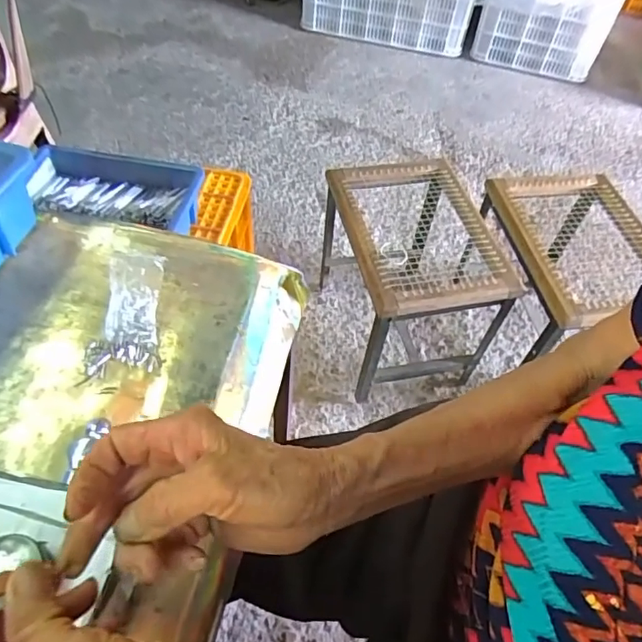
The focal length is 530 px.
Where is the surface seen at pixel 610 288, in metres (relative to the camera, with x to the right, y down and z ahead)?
(0.756, -0.083, 1.396)

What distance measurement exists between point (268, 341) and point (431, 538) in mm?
223

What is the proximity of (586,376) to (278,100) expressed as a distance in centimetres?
185.9

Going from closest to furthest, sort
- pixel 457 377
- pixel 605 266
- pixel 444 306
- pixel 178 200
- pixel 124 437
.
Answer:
1. pixel 124 437
2. pixel 444 306
3. pixel 178 200
4. pixel 457 377
5. pixel 605 266

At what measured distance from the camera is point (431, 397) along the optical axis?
1.12m

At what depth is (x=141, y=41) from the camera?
2.32 meters

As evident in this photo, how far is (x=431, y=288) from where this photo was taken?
85.2cm

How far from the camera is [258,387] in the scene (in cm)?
47.1

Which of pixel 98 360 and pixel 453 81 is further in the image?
pixel 453 81

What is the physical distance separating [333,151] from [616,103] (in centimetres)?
114.4

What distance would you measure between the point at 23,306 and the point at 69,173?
2.076 feet

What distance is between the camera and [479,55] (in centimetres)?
213.2

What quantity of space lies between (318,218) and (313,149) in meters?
0.33

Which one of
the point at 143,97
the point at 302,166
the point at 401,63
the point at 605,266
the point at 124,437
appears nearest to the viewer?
the point at 124,437

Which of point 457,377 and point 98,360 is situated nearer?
point 98,360

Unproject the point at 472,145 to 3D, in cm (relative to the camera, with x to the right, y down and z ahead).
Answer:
(49.9, -57.6, 176.2)

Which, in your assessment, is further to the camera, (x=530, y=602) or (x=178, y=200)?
(x=178, y=200)

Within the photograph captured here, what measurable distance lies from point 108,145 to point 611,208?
4.882 ft

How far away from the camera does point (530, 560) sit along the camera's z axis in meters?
0.27

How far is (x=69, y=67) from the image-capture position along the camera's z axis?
2113mm

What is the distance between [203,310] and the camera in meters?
0.48

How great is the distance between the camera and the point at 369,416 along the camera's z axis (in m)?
1.09

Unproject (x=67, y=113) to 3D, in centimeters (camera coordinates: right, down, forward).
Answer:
(-82.9, -67.6, 172.9)
